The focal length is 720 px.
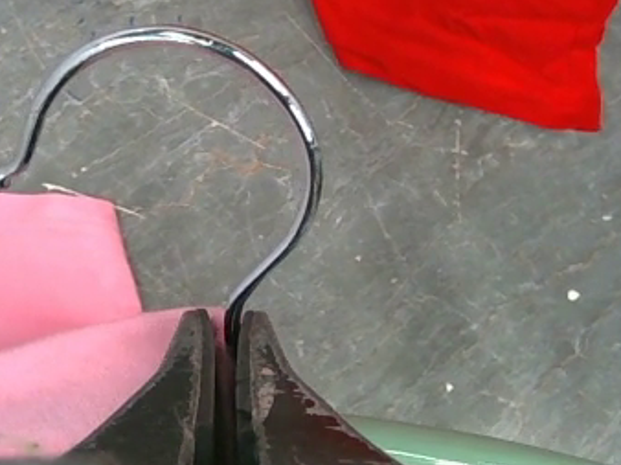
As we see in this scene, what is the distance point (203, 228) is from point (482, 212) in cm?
17.8

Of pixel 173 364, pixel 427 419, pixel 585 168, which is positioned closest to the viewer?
pixel 173 364

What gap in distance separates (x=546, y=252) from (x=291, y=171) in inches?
6.67

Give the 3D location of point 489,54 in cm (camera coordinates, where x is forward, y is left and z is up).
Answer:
(47.2, -11.4, 11.4)

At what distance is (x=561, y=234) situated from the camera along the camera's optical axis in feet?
1.547

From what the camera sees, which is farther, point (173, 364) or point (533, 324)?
point (533, 324)

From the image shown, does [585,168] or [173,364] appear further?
[585,168]

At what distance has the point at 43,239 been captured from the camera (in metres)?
0.440

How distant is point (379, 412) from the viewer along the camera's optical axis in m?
0.446

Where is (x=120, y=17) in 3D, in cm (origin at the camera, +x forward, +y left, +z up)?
(46.8, 12.7, 14.3)

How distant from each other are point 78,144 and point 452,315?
10.33 inches

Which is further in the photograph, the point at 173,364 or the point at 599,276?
the point at 599,276

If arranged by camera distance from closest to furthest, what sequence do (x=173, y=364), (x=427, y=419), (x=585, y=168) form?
(x=173, y=364) → (x=427, y=419) → (x=585, y=168)

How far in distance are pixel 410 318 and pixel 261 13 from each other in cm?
22.2

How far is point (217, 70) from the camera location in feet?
1.537

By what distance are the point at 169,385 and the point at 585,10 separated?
46.1 centimetres

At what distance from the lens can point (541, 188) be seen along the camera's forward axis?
18.70 inches

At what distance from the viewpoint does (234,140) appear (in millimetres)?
463

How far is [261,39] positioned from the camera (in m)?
0.474

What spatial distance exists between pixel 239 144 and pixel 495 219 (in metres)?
0.170

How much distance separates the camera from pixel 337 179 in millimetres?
464

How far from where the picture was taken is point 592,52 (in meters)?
0.477

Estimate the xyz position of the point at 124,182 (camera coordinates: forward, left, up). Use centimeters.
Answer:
(45.2, 12.0, 3.2)
